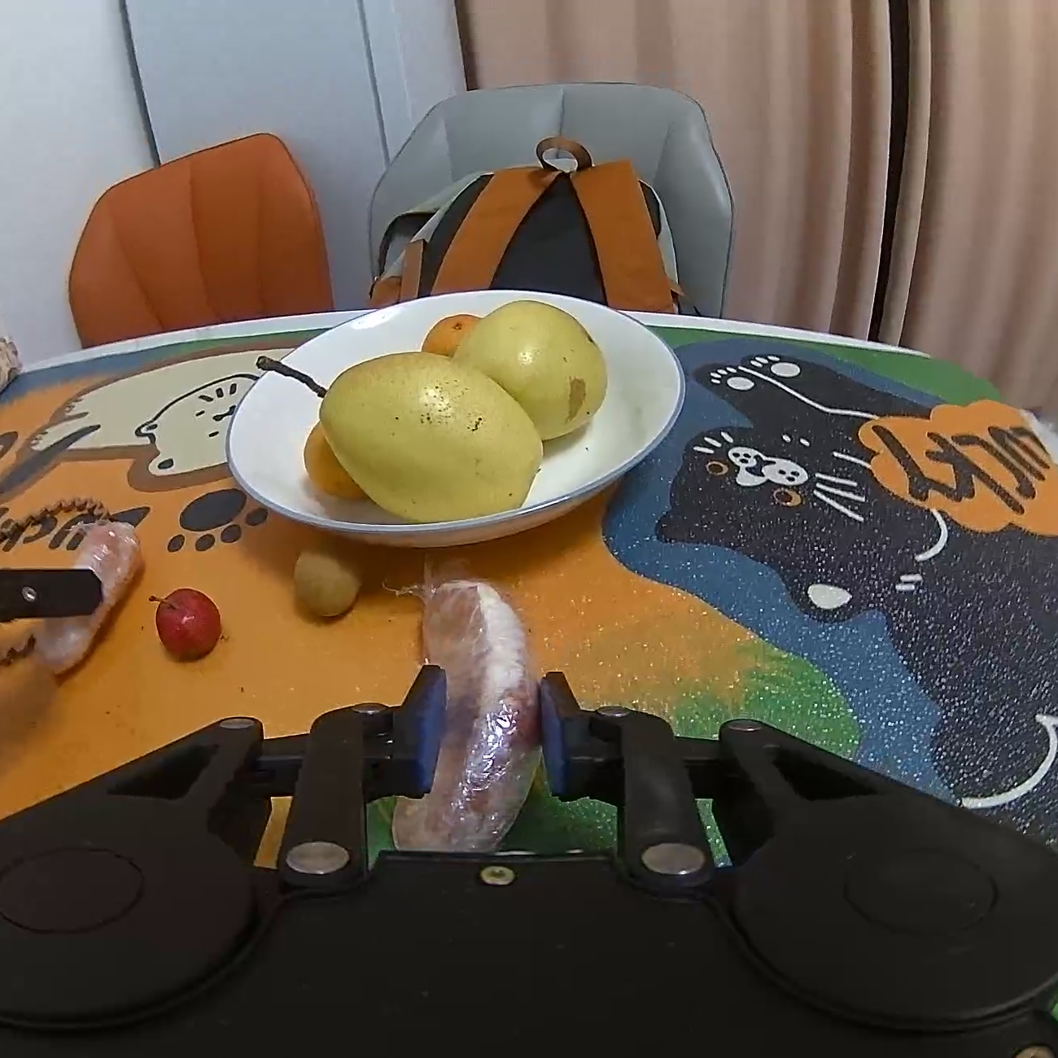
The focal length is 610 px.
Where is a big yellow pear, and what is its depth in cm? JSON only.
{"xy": [531, 347], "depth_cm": 23.4}
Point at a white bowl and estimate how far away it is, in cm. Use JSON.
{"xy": [273, 420], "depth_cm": 28.2}
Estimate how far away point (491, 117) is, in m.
0.687
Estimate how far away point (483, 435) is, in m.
0.201
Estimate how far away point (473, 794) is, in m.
0.111
